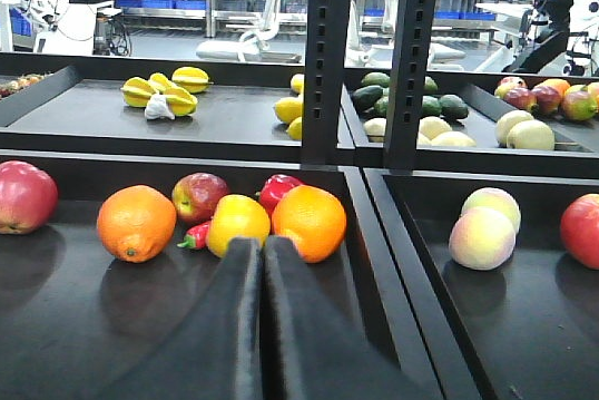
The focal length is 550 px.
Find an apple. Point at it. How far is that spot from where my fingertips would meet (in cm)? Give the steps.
Where the fingertips would meet: pixel (264, 277), depth ≈ 12.0 cm
Apple: pixel (19, 193), depth ≈ 70.2 cm
Ahead = object depth - fingertip depth = 70.2 - 12.0 = 58.2 cm
Right of the fingertips ≈ -31.0 cm
Down from the fingertips ≈ 3.8 cm
Straight-line distance = sqrt(ahead^2 + right^2 + down^2) = sqrt(58.2^2 + (-31.0)^2 + 3.8^2) = 66.1 cm
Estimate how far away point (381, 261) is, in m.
0.574
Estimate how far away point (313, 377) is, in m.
0.068
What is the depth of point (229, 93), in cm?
152.2
